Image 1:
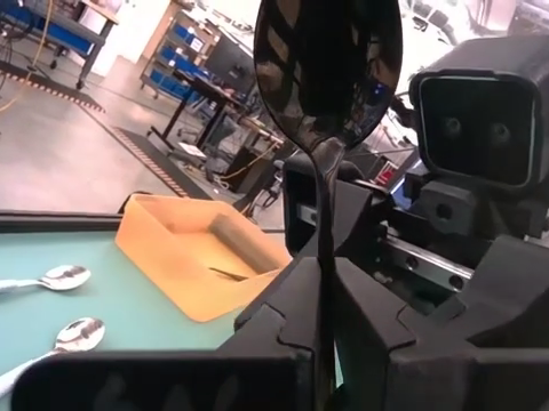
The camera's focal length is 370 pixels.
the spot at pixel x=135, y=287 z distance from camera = 43 cm
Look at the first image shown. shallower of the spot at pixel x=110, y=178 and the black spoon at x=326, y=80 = The black spoon at x=326, y=80
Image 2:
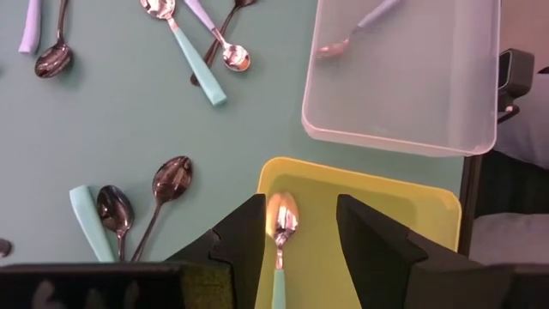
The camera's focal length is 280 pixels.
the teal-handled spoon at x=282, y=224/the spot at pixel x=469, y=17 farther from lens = The spot at pixel x=469, y=17
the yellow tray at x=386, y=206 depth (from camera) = 31 cm
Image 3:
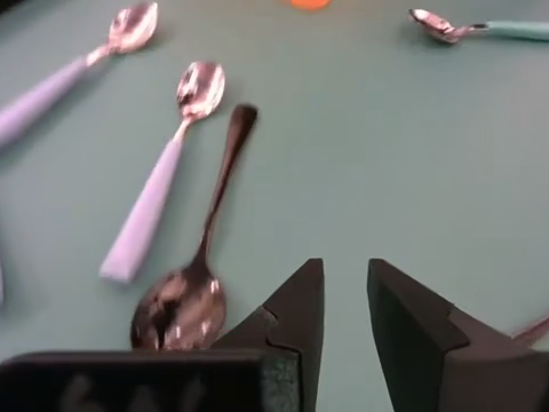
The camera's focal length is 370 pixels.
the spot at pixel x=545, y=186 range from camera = 24 cm
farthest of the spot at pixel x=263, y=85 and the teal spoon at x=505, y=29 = The teal spoon at x=505, y=29
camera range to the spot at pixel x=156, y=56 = 27 cm
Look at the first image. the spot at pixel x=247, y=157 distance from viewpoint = 421 cm
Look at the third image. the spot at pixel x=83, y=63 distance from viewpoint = 25 cm
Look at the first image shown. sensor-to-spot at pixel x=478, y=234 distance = 14 cm
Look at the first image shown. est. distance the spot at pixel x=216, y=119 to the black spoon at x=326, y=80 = 457 cm
